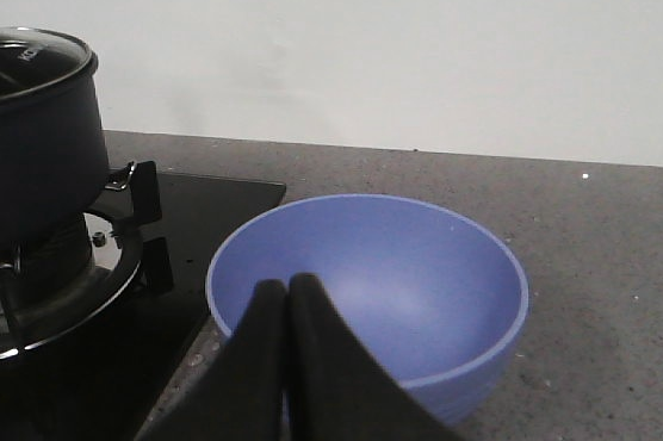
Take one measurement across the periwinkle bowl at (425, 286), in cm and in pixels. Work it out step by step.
Actual size ≈ 14.9 cm
Opposite edges: (235, 231), (514, 344)
Apparent size = √((514 − 235)² + (344 − 231)²) = 301 px
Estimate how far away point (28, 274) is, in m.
0.348
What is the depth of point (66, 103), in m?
0.324
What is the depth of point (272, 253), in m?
0.332
